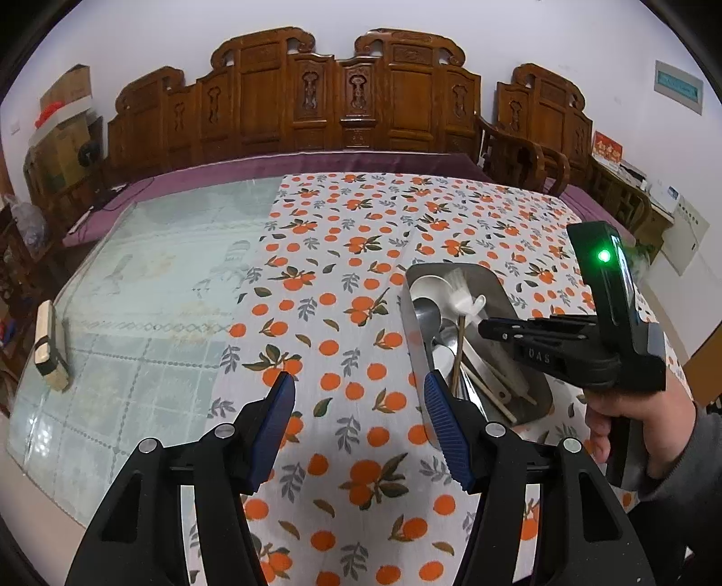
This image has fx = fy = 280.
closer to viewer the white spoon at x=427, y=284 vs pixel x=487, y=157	white spoon at x=427, y=284
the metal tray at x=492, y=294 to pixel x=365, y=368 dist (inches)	7.3
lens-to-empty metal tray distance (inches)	no empty metal tray in this image
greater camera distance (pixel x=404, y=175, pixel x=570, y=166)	pixel x=570, y=166
